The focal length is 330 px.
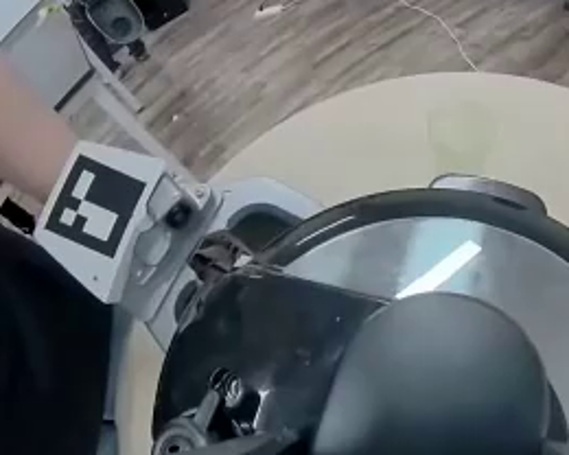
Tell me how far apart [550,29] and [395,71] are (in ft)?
3.41

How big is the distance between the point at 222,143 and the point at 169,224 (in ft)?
5.72

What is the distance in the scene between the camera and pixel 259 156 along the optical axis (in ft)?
1.85

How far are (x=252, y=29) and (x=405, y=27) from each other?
113.4cm

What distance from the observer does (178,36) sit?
2864 millimetres

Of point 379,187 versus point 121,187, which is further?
point 379,187

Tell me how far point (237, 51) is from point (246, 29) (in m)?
0.28

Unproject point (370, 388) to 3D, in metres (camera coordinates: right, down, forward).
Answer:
(0.023, 0.048, 0.088)

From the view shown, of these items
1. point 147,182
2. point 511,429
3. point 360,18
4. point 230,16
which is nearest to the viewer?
point 511,429

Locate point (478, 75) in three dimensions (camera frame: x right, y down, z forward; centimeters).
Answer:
(29.9, -27.0, 47.4)

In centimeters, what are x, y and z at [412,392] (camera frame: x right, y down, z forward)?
(3.5, 4.8, 8.3)

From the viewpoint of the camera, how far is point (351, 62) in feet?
6.02

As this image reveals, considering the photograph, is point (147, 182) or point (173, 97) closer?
point (147, 182)

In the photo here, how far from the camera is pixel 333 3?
2.26m

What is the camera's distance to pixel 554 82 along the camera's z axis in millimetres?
1269

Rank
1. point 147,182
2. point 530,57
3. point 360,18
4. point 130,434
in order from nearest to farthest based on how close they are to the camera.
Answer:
1. point 147,182
2. point 130,434
3. point 530,57
4. point 360,18

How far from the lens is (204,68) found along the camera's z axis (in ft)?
7.82

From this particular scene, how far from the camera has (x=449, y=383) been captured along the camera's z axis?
0.259 ft

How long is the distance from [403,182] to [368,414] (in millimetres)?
393

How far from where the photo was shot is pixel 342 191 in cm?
46.6

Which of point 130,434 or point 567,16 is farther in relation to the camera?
point 567,16

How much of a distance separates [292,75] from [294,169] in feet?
5.41

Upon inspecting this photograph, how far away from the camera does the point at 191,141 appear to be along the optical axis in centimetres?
202.6
